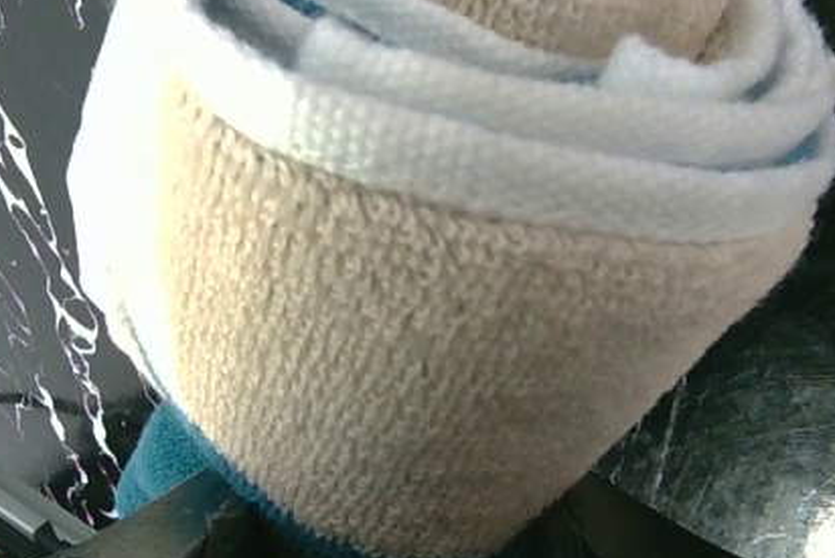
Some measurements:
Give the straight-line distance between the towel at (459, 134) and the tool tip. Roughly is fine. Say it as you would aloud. Nine centimetres.
